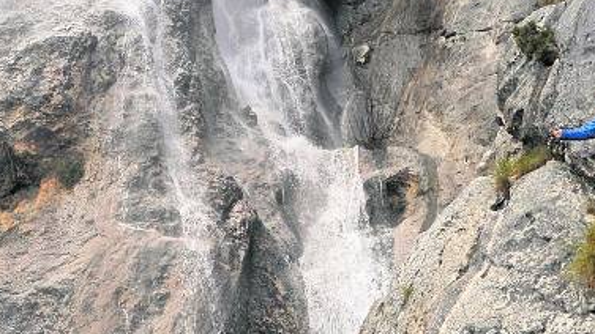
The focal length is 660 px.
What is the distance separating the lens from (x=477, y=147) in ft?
53.2

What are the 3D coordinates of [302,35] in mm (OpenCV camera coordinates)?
(175, -4576, 22772)

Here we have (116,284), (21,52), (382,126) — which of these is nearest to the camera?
(116,284)

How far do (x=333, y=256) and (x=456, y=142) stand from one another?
4.25 m

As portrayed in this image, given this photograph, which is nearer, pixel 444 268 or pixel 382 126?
pixel 444 268

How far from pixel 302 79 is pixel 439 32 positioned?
16.2ft

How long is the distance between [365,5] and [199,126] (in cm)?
1032

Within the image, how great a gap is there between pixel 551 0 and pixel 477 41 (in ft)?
14.1

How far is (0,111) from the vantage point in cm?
1552

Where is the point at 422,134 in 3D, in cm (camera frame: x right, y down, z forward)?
(341, -90, 1803)

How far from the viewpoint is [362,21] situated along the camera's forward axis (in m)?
23.7

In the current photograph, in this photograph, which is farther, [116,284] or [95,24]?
[95,24]

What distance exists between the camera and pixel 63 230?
1439 cm

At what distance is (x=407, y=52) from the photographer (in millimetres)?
20327

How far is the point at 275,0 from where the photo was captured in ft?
79.7

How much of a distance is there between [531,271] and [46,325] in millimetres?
9740

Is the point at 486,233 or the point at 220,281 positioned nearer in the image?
the point at 486,233

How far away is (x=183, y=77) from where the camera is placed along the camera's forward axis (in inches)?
678

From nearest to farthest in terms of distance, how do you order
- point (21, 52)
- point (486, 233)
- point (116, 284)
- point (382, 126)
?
point (486, 233) < point (116, 284) < point (21, 52) < point (382, 126)

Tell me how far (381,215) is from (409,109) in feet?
12.1

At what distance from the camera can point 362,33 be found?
23.2m

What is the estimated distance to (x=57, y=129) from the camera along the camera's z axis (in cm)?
1559

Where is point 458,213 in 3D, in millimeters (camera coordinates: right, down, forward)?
(2300, 654, 9474)
